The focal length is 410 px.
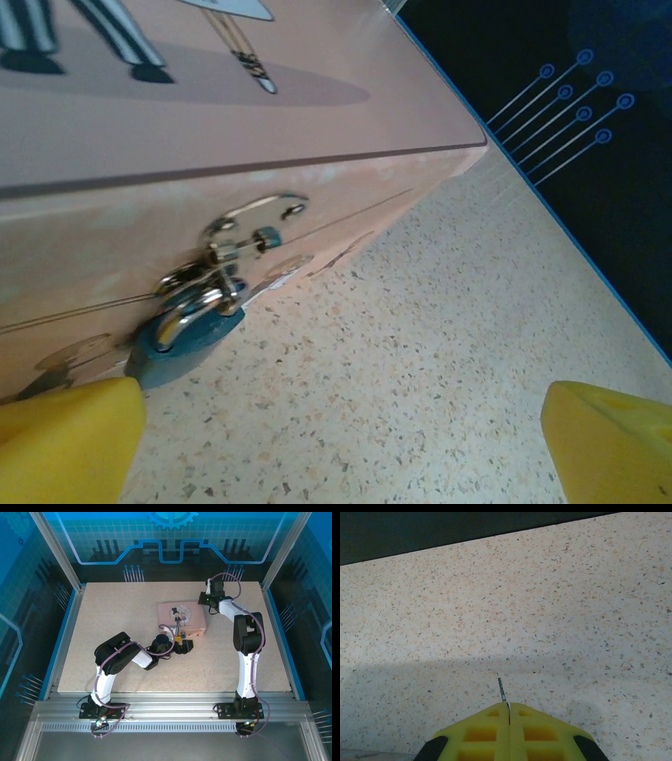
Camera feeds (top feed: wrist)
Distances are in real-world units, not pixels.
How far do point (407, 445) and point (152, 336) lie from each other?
11.8cm

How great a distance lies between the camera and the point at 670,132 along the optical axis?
45.7 cm

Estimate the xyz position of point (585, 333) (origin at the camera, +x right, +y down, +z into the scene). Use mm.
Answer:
(211, 69, 343)

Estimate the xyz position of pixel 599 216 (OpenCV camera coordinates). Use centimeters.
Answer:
(33.3, -4.4, 51.3)

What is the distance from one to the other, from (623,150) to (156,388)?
566 millimetres

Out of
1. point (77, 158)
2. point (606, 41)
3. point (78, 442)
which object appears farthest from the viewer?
point (606, 41)

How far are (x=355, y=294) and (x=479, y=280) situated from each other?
12.3 centimetres

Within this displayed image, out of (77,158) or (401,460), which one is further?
(401,460)

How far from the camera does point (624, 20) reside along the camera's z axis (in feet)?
1.525

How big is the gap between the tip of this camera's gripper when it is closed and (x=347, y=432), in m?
0.063

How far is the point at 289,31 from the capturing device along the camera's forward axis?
0.314 ft

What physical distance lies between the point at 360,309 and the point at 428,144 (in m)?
0.099

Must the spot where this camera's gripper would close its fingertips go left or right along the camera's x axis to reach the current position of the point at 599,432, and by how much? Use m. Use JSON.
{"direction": "right", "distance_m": 0.047}

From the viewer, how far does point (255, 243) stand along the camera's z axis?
0.082 metres

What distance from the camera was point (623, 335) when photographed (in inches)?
15.82

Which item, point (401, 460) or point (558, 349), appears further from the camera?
point (558, 349)

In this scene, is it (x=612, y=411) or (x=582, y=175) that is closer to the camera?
(x=612, y=411)

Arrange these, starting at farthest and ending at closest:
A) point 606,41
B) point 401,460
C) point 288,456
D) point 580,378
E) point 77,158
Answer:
point 606,41 → point 580,378 → point 401,460 → point 288,456 → point 77,158

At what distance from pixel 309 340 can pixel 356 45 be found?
0.345ft

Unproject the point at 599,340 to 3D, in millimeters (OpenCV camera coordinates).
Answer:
(232, 79, 356)

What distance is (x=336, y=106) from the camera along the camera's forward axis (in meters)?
0.088

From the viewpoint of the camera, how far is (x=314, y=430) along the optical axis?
14.0 cm

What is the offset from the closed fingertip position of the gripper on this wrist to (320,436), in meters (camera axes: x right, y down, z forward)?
(-0.007, 0.029, 0.047)

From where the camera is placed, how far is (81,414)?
7.3 centimetres

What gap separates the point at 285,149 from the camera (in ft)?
0.224

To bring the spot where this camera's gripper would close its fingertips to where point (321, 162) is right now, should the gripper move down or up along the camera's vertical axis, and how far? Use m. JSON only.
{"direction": "up", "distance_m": 0.050}

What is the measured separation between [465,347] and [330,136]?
0.579ft
